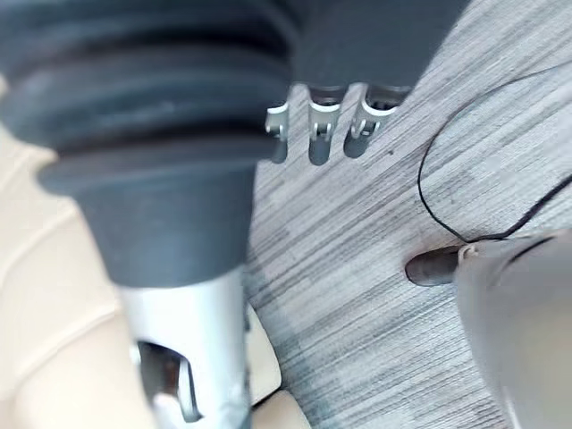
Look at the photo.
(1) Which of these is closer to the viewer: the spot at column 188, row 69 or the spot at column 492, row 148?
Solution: spot at column 188, row 69
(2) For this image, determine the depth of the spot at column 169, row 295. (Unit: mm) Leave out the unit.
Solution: 65
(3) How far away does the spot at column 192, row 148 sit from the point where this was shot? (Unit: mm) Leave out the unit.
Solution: 44
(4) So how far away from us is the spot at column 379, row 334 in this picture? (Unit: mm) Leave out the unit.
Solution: 569
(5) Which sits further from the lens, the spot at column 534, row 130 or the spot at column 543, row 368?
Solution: spot at column 534, row 130
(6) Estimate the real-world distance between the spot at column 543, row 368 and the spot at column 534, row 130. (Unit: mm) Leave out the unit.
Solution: 552
